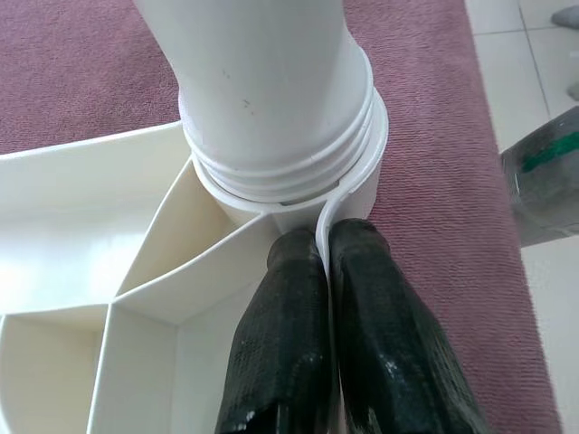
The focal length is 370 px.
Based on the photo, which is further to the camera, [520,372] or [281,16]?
[520,372]

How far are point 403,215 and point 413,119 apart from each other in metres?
0.053

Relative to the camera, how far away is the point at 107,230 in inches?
7.62

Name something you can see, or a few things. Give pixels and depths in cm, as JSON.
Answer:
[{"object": "round corner socket", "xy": [362, 180], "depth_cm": 9.1}]

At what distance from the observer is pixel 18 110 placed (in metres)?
0.231

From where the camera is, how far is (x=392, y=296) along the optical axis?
2.45 inches

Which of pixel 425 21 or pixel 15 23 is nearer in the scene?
pixel 425 21

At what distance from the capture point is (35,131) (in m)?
0.216

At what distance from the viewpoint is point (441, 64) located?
193 millimetres

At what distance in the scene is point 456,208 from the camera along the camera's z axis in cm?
15.7

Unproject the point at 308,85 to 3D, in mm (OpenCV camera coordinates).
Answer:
(3, -26, 73)

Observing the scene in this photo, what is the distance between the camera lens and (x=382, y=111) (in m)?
0.099

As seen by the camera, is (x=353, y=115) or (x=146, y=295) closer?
(x=353, y=115)

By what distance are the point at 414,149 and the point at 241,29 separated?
129 millimetres

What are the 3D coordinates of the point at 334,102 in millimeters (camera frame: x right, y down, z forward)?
(9, -24, 80)

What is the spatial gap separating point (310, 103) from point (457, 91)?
0.141 metres

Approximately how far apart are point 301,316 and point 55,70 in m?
0.266

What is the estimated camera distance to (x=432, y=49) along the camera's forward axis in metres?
0.198
